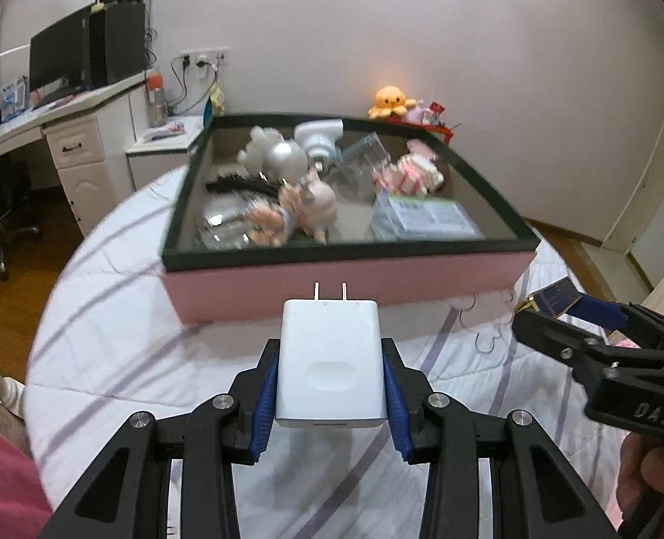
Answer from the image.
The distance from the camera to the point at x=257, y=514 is 9.5 centimeters.
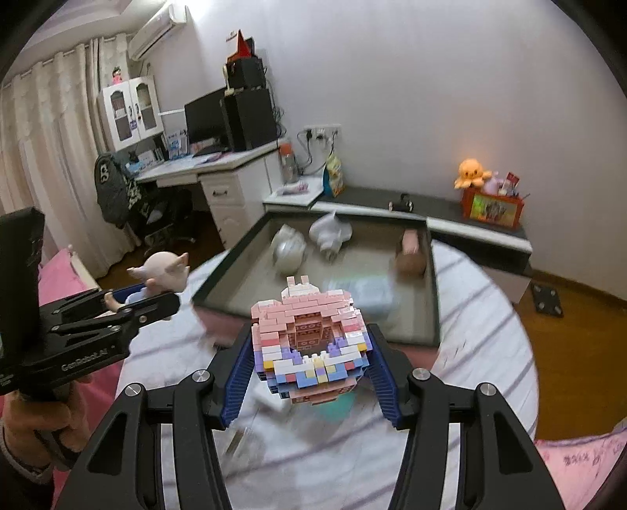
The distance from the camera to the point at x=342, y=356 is 9.3 centimeters.
